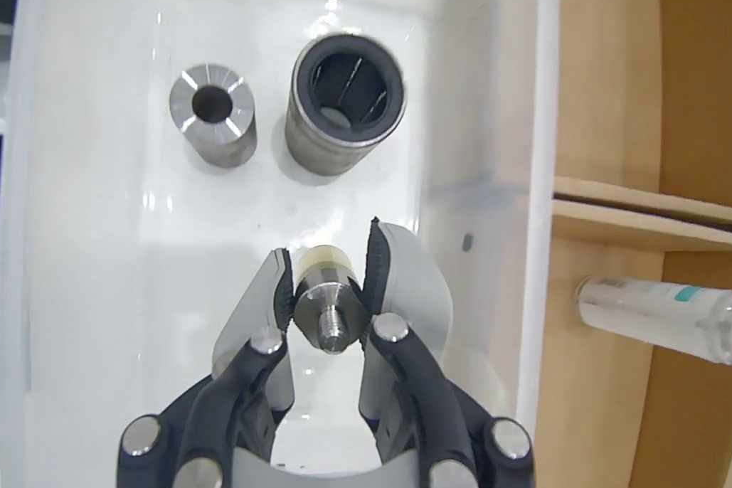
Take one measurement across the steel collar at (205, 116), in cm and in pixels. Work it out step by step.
True size: about 3.7 cm
Edges: (173, 118), (255, 113)
Apparent size = sqrt((255 - 173)^2 + (118 - 113)^2) = 82 px
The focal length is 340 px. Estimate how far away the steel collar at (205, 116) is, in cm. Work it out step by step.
Depth = focal length * true size / apparent size = 340 * 3.7 / 82 = 15.3 cm
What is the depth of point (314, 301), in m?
0.11
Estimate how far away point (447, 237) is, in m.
0.20
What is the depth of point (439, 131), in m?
0.22
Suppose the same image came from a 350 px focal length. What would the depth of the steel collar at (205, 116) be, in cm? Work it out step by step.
Depth = focal length * true size / apparent size = 350 * 3.7 / 82 = 15.8 cm
